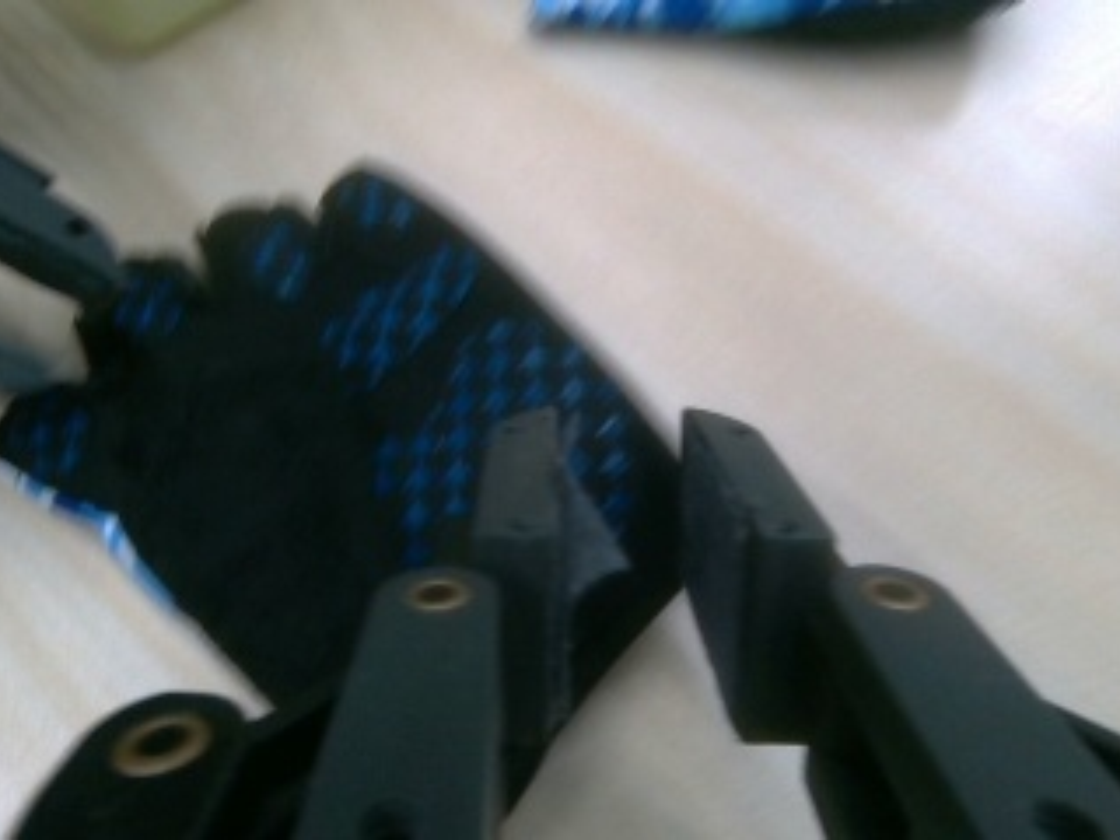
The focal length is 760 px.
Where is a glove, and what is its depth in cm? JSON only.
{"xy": [264, 439], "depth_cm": 13.6}
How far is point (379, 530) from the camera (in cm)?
11.5
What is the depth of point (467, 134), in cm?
17.6
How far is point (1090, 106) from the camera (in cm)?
17.4
